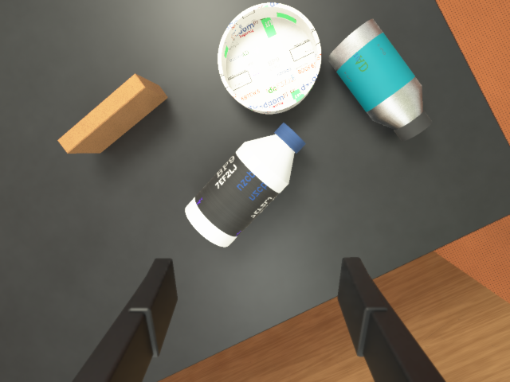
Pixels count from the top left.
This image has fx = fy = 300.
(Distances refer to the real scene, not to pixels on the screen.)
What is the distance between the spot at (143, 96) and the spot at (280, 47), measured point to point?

6 inches

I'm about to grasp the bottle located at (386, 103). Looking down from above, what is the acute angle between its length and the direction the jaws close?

53°

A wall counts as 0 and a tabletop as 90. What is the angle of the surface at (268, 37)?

90°

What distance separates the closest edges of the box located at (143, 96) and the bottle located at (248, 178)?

4 inches

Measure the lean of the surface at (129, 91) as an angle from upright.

90°

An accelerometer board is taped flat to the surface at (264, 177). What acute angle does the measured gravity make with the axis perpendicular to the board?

15°

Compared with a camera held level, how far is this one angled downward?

80°

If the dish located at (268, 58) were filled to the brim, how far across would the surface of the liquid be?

4 inches

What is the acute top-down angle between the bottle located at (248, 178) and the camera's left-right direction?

47°

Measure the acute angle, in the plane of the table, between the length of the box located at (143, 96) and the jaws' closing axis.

36°

